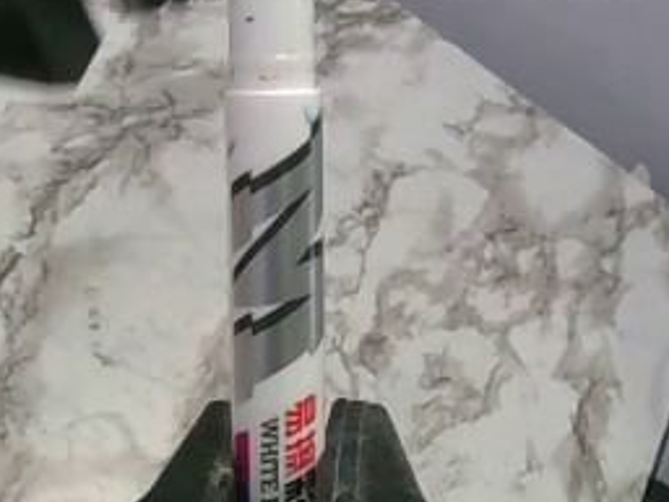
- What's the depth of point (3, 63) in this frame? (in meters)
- 0.279 meters
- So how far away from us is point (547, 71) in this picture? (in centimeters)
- 81.6 centimeters
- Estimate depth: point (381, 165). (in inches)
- 25.9 inches
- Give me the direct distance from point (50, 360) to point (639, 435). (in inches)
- 12.4 inches
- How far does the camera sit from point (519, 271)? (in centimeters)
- 64.7 centimeters
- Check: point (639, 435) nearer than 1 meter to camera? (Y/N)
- Y
